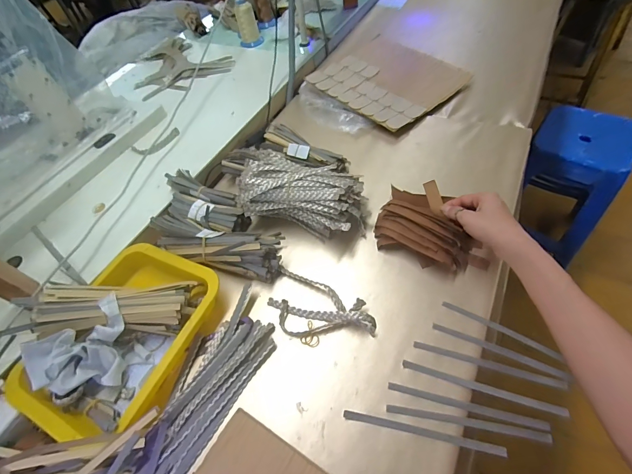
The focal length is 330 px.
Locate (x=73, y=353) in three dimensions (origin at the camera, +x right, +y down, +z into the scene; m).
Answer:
(-0.300, 0.145, 0.409)

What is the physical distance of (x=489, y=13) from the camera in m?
0.952

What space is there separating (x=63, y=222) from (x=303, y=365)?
1.674 feet

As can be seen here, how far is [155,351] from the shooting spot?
459mm

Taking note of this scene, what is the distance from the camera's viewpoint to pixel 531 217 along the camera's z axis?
4.383 feet

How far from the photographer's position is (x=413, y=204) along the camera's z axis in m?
0.519

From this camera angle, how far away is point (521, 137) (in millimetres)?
603

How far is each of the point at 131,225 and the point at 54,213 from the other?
160 millimetres

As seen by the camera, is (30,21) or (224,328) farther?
(30,21)

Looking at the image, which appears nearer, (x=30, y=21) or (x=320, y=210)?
(x=320, y=210)

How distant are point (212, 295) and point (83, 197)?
0.373 metres

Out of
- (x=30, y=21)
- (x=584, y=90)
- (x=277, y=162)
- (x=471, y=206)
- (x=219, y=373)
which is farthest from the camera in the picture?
(x=584, y=90)

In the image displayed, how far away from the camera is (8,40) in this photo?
1.981 ft

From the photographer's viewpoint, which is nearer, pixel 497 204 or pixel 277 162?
pixel 497 204

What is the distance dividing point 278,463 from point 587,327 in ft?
1.153

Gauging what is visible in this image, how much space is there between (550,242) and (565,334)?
0.976 m

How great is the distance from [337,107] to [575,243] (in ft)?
3.032

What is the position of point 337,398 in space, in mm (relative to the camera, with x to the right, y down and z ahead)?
(26, 196, 400)

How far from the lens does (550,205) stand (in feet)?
4.242

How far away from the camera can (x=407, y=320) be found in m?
0.446

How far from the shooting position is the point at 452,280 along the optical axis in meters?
0.472

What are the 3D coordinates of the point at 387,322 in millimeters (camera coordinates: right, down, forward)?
(96, 115, 447)

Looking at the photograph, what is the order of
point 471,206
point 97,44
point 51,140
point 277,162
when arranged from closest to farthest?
point 471,206
point 277,162
point 51,140
point 97,44
